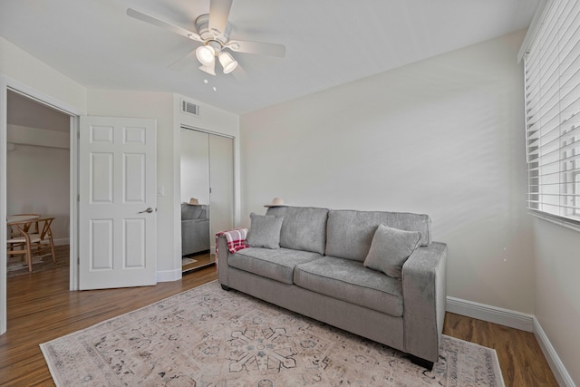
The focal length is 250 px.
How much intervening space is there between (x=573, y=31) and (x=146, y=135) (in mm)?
3813

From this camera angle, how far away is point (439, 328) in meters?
1.66

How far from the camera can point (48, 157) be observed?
536cm

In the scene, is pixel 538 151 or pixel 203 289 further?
pixel 203 289

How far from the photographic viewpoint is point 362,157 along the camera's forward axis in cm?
292

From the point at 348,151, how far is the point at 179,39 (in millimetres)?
2076

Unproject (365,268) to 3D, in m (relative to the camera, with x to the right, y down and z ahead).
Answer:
(0.66, 0.65, 2.13)

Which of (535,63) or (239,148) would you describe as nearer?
(535,63)

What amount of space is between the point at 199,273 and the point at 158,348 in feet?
5.83

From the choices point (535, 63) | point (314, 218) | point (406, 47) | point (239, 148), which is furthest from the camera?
point (239, 148)

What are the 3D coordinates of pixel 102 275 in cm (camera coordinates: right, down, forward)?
(-229, 100, 300)

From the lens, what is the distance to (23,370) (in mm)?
1612

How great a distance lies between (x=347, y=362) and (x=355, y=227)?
1195mm

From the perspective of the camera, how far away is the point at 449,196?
7.76ft

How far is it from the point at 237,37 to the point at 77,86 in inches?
88.4

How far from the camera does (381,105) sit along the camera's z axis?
279cm

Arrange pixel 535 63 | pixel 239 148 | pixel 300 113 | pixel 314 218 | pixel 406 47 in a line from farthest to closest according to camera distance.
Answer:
pixel 239 148 → pixel 300 113 → pixel 314 218 → pixel 406 47 → pixel 535 63

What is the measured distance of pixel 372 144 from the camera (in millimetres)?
2842

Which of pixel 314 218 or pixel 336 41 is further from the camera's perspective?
pixel 314 218

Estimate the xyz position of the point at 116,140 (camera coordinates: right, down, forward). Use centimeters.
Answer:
(-216, -65, 305)

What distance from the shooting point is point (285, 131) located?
12.0 feet

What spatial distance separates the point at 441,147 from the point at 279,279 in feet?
6.68

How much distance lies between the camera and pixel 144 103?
324 cm
